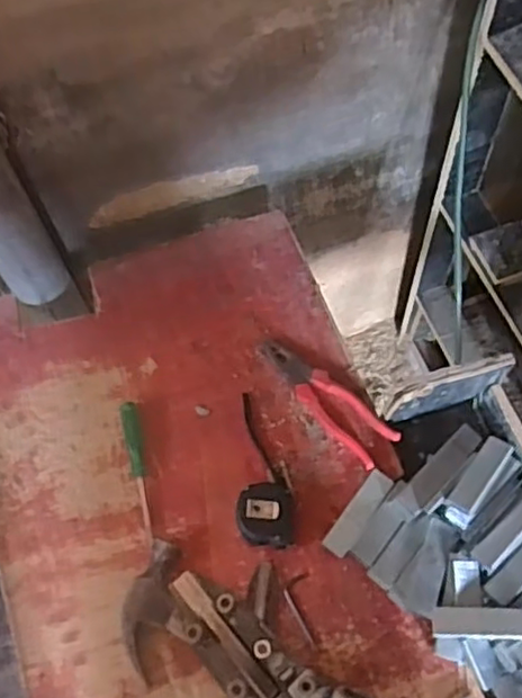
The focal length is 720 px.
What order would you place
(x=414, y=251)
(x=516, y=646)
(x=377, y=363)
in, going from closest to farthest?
(x=516, y=646)
(x=414, y=251)
(x=377, y=363)

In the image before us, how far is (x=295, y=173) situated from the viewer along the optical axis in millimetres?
1033

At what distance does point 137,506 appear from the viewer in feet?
2.644

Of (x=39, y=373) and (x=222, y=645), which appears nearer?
(x=222, y=645)

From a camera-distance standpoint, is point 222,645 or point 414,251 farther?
point 414,251

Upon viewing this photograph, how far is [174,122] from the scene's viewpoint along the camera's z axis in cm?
84.7

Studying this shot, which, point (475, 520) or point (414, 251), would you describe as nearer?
point (475, 520)

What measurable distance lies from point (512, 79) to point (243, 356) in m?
0.439

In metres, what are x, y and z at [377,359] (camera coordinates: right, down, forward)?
(0.256, 0.023, 1.571)

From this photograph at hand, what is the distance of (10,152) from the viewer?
789mm

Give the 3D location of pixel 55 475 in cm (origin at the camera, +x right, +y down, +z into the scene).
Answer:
(-23.4, 14.4, 82.7)

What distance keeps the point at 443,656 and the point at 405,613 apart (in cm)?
5.5

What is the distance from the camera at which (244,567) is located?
0.775 m

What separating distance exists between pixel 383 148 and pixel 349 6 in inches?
10.77

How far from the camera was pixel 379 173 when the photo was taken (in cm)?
110.5

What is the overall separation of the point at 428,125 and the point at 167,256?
0.435 metres

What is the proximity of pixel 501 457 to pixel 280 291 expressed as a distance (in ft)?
1.096

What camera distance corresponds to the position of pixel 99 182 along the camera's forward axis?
0.905 m

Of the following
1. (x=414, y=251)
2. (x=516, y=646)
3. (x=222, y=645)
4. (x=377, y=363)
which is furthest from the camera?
(x=377, y=363)

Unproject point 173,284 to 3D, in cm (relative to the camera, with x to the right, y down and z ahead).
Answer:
(-11.2, -8.3, 92.3)

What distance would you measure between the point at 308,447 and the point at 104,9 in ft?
1.661

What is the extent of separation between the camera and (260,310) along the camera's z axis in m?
0.909

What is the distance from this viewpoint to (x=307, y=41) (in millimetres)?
819
